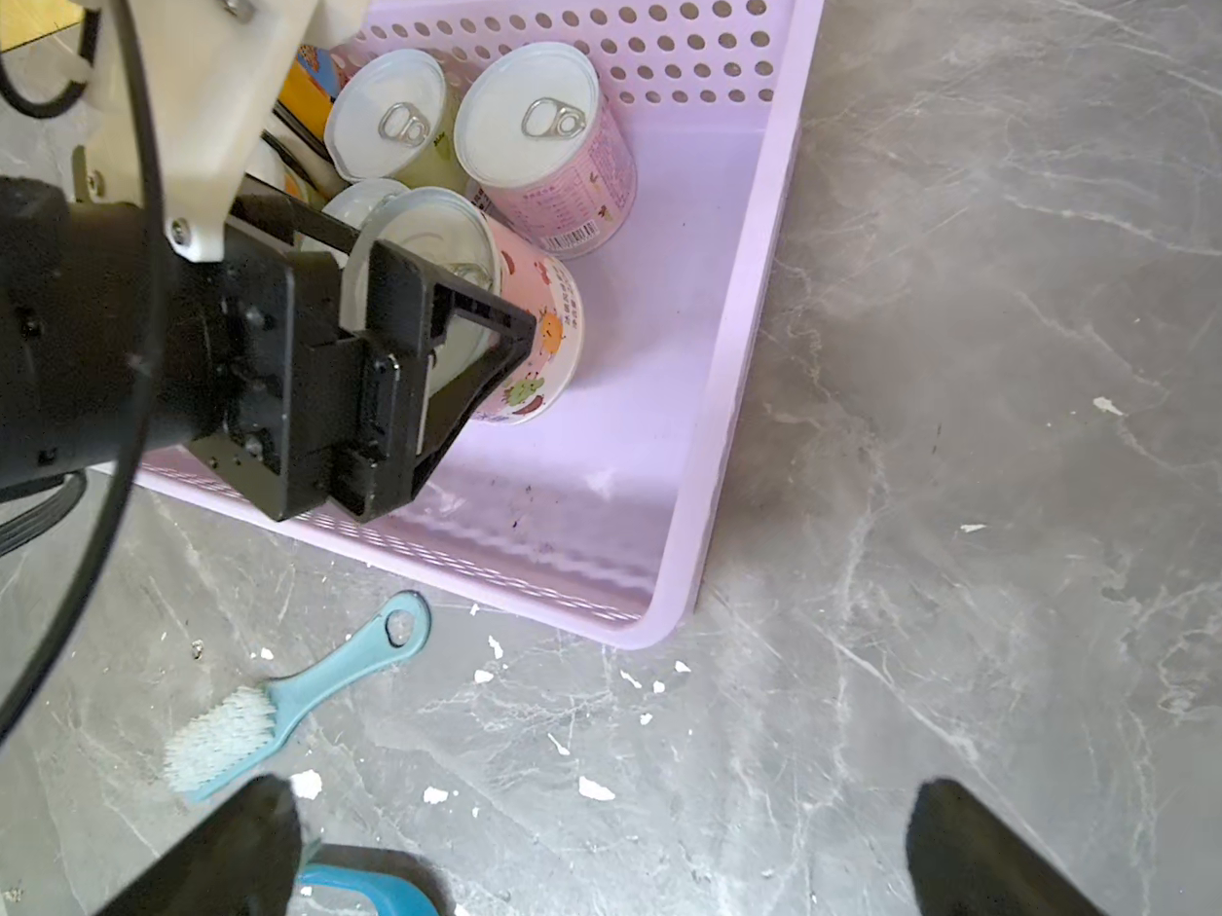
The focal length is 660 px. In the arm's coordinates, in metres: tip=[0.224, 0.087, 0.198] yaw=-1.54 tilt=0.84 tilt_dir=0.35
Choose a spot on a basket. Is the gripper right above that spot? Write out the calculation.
Basket: at (656, 378)
Where the gripper would land: (747, 727)
Offset right in the picture: about -0.032 m
Offset up in the picture: about 0.147 m
Picture right, in the arm's axes = (cos(yaw), sin(yaw)) = (cos(-1.54), sin(-1.54)) = (0.031, -1.000)
Picture up, in the arm's axes = (-sin(yaw), cos(yaw)) = (1.000, 0.031)
Move = offset right * picture right + offset up * picture up = -0.032 * (0.031, -1.000) + 0.147 * (1.000, 0.031) = (0.146, 0.037) m
Goal = tip + move = (0.224, 0.087) + (0.146, 0.037) = (0.370, 0.124) m
Length of the move = sqrt(0.146^2 + 0.037^2) = 0.151 m
Lined up (within 0.02 m)? 0.151 >= 0.02, so no
